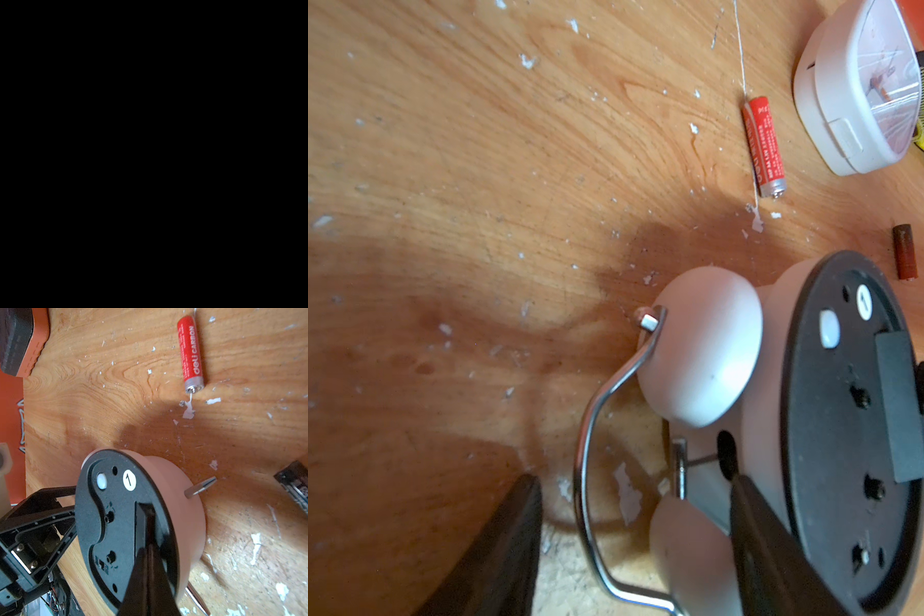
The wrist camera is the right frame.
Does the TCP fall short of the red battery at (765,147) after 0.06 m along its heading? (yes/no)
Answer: yes
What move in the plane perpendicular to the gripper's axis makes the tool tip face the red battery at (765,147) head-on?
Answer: right: 0.064 m, then up: 0.072 m
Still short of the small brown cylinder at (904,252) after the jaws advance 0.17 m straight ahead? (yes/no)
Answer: yes
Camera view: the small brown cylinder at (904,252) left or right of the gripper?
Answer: right
